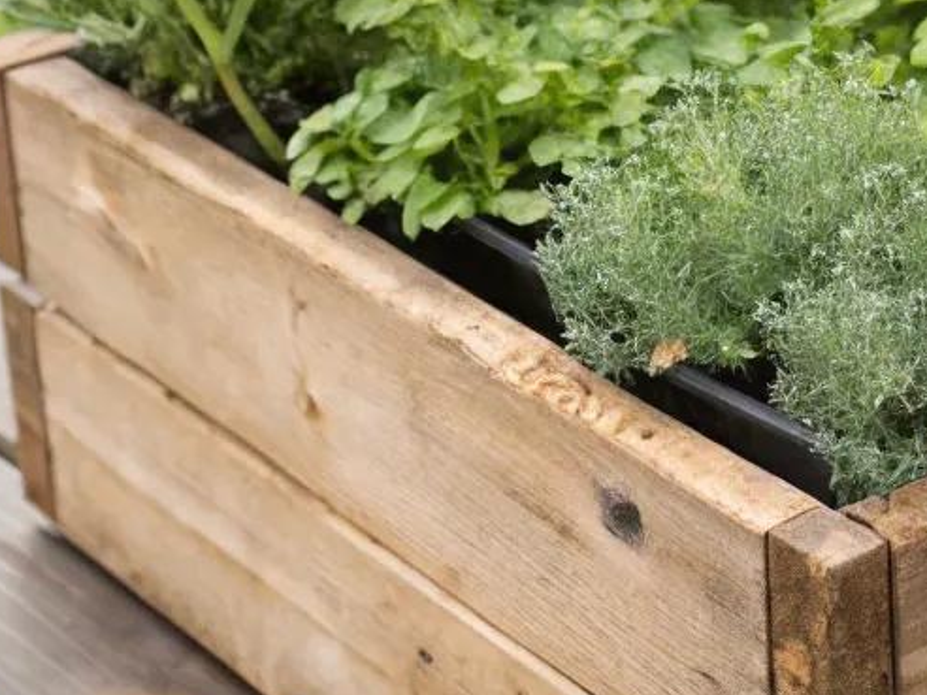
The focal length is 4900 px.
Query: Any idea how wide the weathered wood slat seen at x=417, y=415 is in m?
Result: 0.09 meters
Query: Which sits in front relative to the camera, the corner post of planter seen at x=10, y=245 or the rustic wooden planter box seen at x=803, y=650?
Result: the rustic wooden planter box
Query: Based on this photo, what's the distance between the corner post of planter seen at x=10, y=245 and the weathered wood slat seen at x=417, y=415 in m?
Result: 0.32 meters
